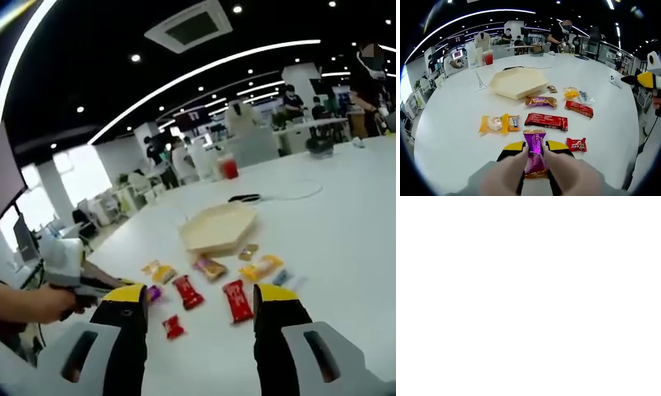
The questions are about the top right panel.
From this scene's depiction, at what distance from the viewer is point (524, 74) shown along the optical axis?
0.368 meters

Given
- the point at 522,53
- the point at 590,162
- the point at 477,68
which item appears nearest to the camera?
the point at 590,162

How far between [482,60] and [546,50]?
14.547 feet

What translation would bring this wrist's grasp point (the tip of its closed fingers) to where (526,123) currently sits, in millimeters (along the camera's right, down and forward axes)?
(-13, 0, 59)

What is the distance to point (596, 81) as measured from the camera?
392 millimetres

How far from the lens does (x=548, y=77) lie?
0.383 m

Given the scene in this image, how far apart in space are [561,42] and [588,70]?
0.969m

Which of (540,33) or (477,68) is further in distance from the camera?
(540,33)

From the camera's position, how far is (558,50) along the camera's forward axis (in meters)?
1.254

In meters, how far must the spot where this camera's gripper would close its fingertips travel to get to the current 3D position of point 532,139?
0.009

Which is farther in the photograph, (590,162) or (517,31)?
(517,31)

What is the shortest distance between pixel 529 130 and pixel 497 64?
0.623 metres

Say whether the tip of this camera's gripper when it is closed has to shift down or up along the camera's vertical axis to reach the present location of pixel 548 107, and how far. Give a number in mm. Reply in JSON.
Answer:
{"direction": "up", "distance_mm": 33}

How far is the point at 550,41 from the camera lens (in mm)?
1268

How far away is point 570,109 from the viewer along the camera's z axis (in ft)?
0.723

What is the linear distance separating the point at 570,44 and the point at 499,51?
1.294 metres

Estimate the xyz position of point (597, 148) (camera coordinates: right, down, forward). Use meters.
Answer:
(0.139, 0.103, 0.127)

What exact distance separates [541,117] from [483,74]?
1.508 feet

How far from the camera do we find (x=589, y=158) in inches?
4.51

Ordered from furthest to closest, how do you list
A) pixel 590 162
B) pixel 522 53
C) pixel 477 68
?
pixel 522 53
pixel 477 68
pixel 590 162

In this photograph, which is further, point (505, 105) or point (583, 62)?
point (583, 62)

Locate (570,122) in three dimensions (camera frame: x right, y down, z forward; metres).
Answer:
(0.088, 0.052, 0.188)

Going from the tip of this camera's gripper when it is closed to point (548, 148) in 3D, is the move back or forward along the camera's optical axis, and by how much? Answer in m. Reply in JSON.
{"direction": "back", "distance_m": 0.036}

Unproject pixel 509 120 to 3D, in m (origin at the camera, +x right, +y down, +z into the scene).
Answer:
(-0.053, 0.044, 0.178)

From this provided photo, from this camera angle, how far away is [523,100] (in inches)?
9.87

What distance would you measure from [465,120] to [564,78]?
42.7 centimetres

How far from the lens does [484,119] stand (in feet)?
0.553
